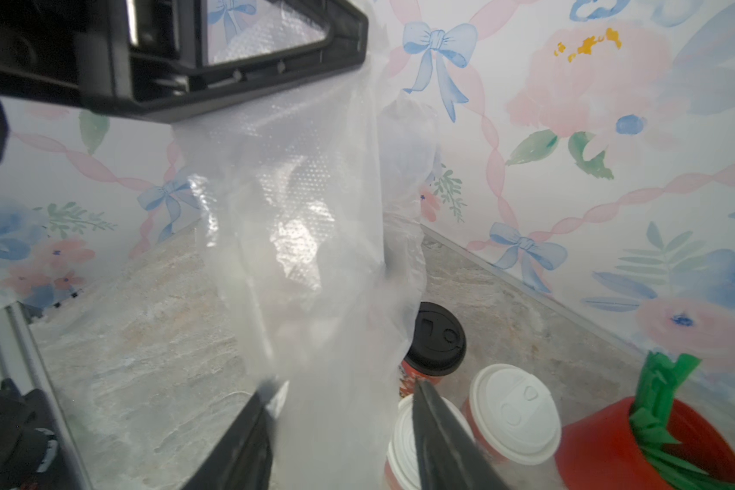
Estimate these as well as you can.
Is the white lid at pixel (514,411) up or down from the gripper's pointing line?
down
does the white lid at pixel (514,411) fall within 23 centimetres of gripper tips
nope
